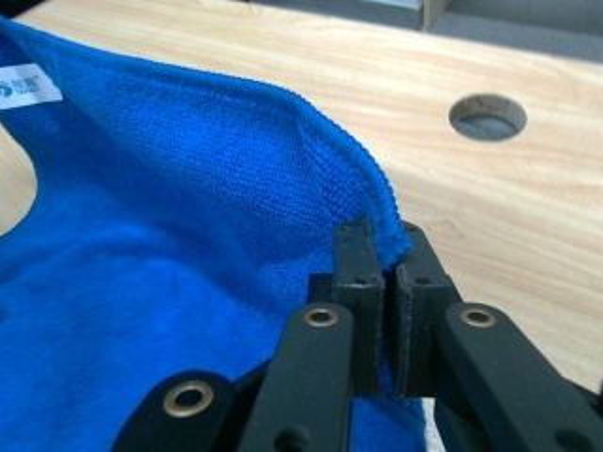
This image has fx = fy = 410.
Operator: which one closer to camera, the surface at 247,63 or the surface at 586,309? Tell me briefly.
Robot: Should be the surface at 586,309.
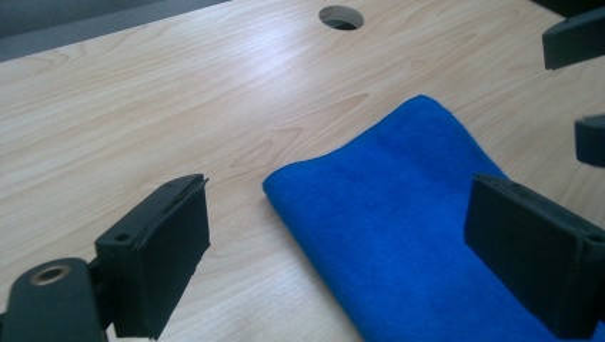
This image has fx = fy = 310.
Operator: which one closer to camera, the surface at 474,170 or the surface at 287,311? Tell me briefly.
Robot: Should be the surface at 287,311.
